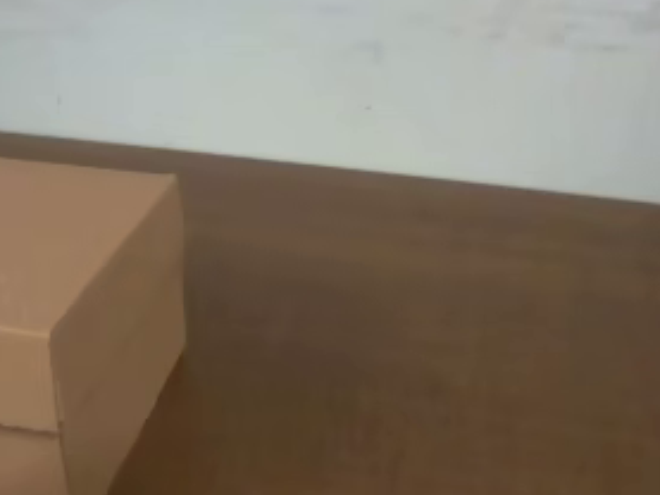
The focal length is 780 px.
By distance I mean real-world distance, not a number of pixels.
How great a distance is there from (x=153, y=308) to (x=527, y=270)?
0.262 metres

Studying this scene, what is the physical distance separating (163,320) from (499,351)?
0.183 m

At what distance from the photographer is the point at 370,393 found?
38.9 cm

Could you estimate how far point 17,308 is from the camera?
25.8 cm

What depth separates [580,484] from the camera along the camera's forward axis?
34.3 cm

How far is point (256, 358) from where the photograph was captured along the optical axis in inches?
16.11

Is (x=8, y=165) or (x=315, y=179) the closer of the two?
(x=8, y=165)

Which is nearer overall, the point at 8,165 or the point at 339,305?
the point at 8,165

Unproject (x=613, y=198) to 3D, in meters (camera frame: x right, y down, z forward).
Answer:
(0.220, -0.037, 0.614)

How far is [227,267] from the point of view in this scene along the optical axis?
0.491 m

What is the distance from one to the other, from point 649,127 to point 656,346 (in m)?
0.211

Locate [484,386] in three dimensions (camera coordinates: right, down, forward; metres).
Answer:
(0.079, 0.072, 0.400)

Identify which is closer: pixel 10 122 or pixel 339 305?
pixel 339 305

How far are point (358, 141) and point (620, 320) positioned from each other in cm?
25.7

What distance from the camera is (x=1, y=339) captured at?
248mm

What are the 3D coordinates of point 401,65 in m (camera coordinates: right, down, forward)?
(0.053, -0.138, 0.595)

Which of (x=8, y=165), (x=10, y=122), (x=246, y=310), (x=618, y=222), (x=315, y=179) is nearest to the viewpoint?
(x=8, y=165)

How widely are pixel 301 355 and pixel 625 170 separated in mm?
328

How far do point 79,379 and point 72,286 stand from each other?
0.034 meters

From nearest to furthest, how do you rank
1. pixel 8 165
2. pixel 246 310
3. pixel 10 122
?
pixel 8 165
pixel 246 310
pixel 10 122

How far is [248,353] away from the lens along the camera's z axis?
1.355 feet

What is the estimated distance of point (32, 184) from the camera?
0.346 meters

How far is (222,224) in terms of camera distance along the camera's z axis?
1.773 feet
